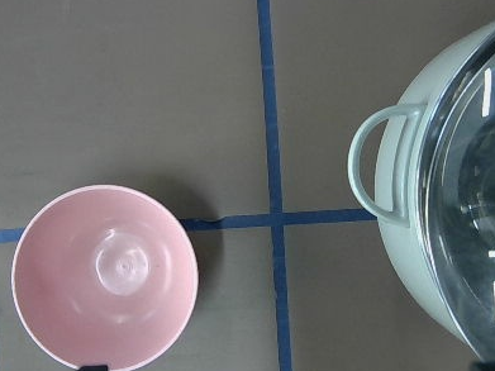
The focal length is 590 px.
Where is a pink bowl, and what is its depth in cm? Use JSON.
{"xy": [103, 266], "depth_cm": 46.4}
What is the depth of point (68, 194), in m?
0.419
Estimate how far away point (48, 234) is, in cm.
43.7
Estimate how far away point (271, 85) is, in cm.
46.7
